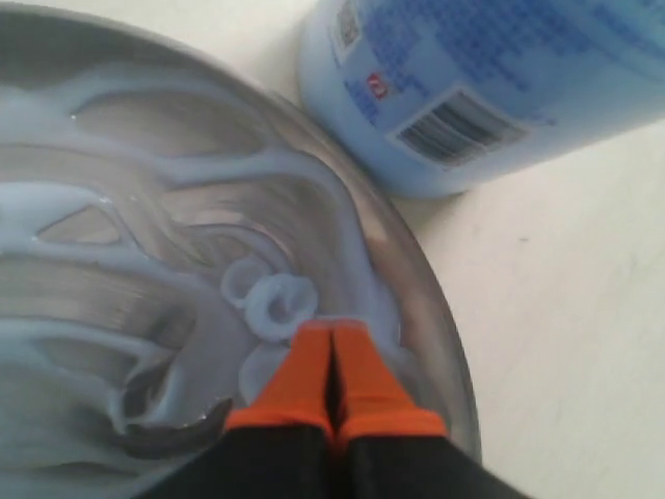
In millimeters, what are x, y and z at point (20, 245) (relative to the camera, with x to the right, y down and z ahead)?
(-84, 5, 139)

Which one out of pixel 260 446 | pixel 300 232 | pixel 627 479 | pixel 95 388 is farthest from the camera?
pixel 627 479

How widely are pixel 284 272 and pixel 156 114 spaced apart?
0.061 m

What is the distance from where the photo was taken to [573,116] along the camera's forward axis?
0.324 ft

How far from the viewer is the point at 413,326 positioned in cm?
16.6

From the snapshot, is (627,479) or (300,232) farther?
(627,479)

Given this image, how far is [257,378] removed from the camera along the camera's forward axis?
153 mm

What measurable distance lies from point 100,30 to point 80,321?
8.1 cm

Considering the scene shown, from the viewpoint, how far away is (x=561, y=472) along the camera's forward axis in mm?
181

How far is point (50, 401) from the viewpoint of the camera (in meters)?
0.136

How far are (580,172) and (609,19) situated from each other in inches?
5.54

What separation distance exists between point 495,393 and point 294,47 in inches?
5.38

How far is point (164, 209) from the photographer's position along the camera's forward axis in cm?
15.2

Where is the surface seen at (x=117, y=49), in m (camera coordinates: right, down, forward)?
(-0.061, -0.051, 0.149)

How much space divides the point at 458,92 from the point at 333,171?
0.063 m

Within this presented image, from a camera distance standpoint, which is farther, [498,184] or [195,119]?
[498,184]

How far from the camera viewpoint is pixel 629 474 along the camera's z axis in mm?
190

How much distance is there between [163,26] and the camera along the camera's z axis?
0.162 metres

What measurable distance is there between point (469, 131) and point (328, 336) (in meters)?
0.055

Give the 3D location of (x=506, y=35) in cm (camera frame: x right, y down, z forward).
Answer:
(2.9, -3.2, 8.7)

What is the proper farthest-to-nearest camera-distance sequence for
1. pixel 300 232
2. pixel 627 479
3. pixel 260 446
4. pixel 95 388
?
pixel 627 479 > pixel 300 232 > pixel 95 388 > pixel 260 446

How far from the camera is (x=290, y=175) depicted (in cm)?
16.2

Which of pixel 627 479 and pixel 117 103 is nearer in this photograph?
pixel 117 103
